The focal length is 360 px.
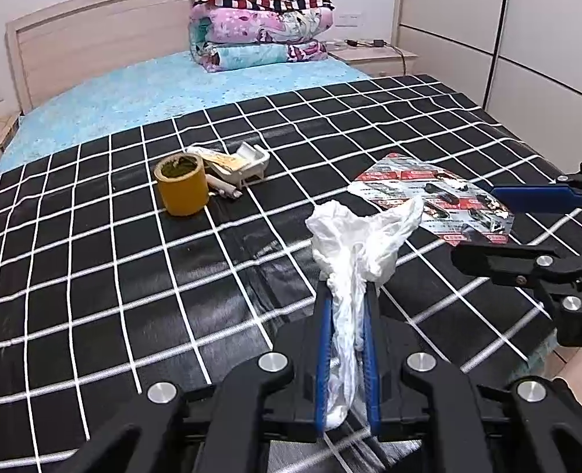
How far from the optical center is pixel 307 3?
1448 millimetres

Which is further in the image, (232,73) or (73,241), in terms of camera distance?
(232,73)

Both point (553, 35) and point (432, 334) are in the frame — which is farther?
point (553, 35)

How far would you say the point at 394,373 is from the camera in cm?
7.8

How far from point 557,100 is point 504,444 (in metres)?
1.880

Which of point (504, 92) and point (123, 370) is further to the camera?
point (504, 92)

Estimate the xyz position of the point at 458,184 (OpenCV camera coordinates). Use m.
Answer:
(0.099, -0.030, 0.194)

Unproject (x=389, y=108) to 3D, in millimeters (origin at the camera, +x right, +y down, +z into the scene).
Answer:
(143, -189, 488)

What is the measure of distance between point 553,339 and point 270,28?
1.612m

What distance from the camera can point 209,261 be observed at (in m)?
0.288

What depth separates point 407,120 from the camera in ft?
1.515

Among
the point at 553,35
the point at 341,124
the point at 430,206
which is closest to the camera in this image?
the point at 430,206

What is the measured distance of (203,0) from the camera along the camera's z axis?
126.3 cm

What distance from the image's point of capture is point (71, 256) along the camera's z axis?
0.956 feet

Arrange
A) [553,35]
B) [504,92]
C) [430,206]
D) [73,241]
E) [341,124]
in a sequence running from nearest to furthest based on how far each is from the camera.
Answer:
[430,206] → [73,241] → [341,124] → [553,35] → [504,92]

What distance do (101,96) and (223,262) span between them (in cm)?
148.2

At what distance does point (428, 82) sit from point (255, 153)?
402 millimetres

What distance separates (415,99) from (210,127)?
0.320m

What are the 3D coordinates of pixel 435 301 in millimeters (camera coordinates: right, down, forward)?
(108, 51, 252)

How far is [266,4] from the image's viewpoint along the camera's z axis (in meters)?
1.380

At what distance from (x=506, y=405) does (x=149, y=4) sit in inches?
80.45

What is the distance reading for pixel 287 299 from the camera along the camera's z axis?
0.855 feet

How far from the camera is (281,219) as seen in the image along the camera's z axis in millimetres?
323
